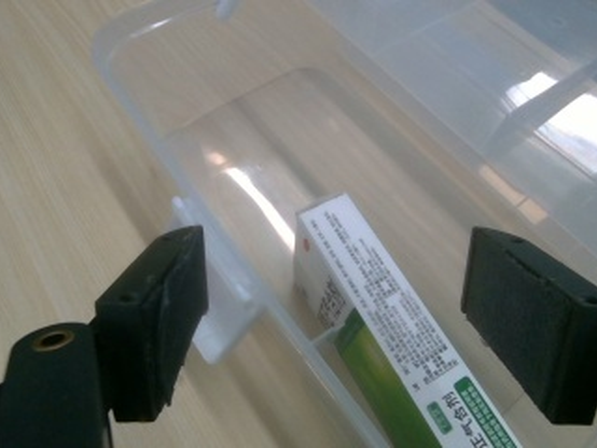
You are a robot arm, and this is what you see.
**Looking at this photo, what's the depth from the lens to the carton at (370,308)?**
6.8 in

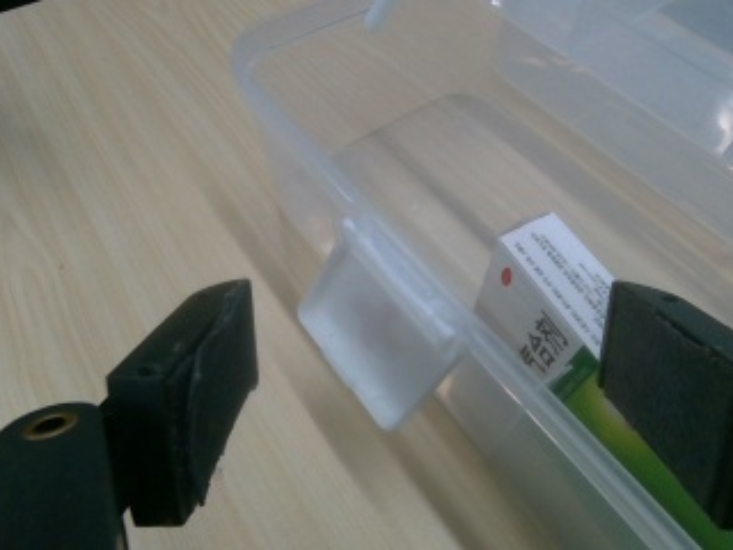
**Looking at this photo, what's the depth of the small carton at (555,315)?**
6.8 in

